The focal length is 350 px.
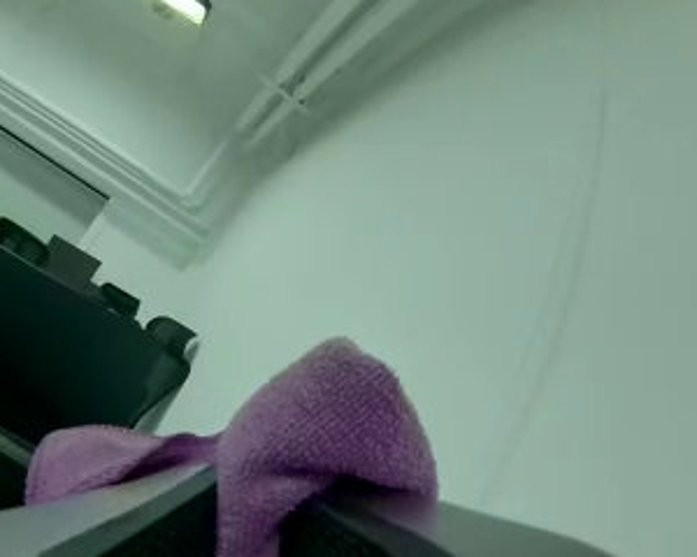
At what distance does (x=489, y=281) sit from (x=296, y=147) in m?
2.572

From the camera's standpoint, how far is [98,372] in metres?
0.483

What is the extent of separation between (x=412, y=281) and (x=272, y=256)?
3.461 ft

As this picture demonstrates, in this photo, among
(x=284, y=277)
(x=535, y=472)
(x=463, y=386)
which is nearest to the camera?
(x=535, y=472)

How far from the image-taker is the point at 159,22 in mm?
2483

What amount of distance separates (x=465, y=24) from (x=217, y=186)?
8.070 feet

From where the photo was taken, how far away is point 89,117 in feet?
8.359

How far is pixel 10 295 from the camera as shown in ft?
1.251

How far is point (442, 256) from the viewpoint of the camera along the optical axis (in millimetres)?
841

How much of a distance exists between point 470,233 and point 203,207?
9.781ft

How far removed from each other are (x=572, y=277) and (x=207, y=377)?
4.861ft

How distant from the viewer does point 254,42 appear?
8.269ft

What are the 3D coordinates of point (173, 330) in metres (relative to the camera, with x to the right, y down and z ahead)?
(-0.992, 0.300, 1.814)

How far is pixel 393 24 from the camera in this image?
76.40 inches

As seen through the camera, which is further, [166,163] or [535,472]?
[166,163]

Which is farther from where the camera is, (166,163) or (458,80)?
(166,163)

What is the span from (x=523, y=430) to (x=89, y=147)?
3.362 metres

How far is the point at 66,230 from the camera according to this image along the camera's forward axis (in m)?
2.696

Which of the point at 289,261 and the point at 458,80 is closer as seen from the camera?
the point at 458,80

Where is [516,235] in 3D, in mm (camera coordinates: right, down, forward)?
(338, -86, 705)

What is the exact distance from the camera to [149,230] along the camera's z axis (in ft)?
10.080

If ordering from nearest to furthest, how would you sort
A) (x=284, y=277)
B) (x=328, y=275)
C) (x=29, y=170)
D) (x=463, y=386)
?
(x=463, y=386) → (x=328, y=275) → (x=284, y=277) → (x=29, y=170)

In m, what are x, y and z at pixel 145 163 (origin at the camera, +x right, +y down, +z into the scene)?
(-1.873, -1.140, 2.877)
